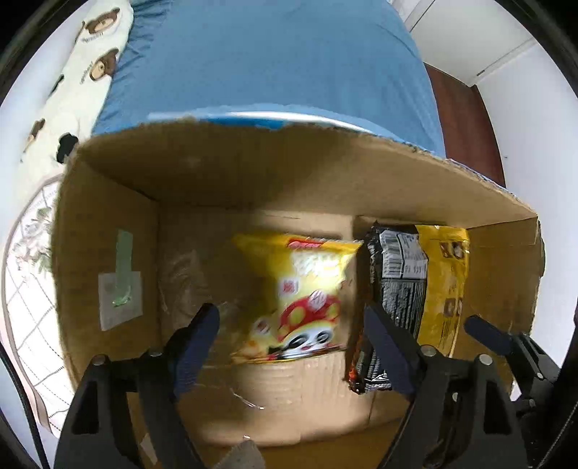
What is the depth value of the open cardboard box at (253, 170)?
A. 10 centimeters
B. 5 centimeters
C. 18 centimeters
A
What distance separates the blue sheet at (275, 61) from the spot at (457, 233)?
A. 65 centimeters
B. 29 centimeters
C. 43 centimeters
A
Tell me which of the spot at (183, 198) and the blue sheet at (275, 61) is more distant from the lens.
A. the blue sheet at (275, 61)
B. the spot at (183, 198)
A
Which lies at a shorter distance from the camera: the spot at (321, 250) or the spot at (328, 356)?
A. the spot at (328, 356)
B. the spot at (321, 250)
B
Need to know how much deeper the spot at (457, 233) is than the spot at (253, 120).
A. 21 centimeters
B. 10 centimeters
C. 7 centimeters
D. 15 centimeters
B
